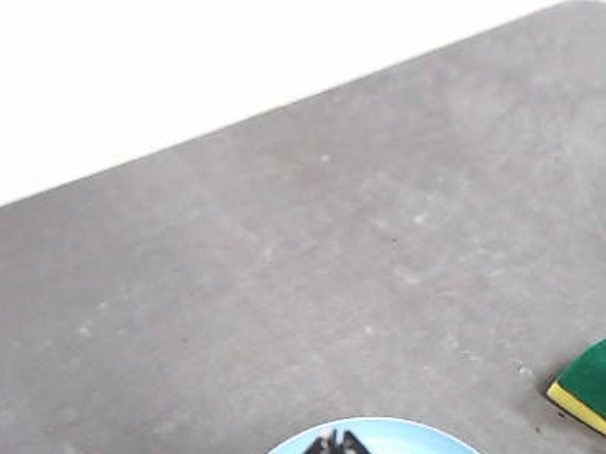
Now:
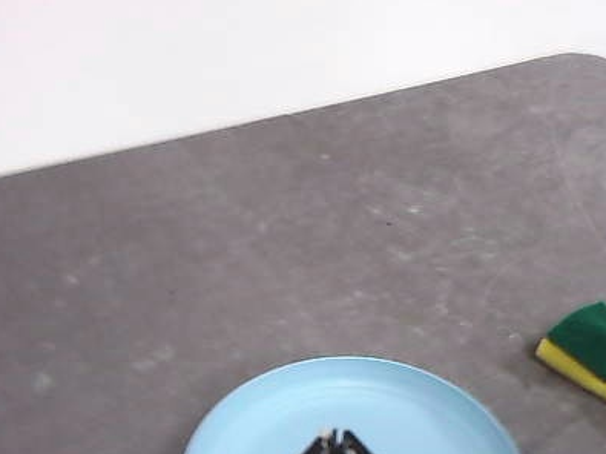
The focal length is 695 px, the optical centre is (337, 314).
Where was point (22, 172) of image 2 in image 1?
[20, 200]
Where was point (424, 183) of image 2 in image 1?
[428, 184]
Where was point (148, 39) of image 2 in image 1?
[133, 52]
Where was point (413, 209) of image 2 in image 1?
[418, 219]
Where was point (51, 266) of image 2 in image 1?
[62, 315]
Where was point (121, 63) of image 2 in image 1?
[109, 80]
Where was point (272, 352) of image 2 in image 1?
[287, 404]
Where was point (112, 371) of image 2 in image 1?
[134, 438]
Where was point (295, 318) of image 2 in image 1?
[307, 362]
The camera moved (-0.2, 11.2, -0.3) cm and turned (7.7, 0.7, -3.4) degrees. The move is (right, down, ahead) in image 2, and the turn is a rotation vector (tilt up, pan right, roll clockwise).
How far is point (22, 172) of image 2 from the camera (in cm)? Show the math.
In image 1: (20, 200)
Lens distortion: small
With the camera's turn undone = (20, 200) rotated by (-7.7, -0.7, 3.4) degrees = (19, 275)
Shift in y = 275 - 172 = 103 px
Pixels from centre = 275 - 314 = -39 px
Depth = (focal length · move down - pixels from centre · move ahead) / shift = (695 · 11.2 - (-39) · (-0.3)) / 103 = (7784 - 11.7) / 103 = 7772.3 / 103 = 75.5 cm
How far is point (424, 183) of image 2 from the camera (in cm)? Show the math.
In image 1: (428, 184)
Lens distortion: small
With the camera's turn undone = (428, 184) rotated by (-7.7, -0.7, 3.4) degrees = (423, 284)
Shift in y = 284 - 183 = 101 px
Pixels from centre = 284 - 314 = -30 px
Depth = (focal length · move down - pixels from centre · move ahead) / shift = (695 · 11.2 - (-30) · (-0.3)) / 101 = (7784 - 9) / 101 = 7775 / 101 = 77.0 cm
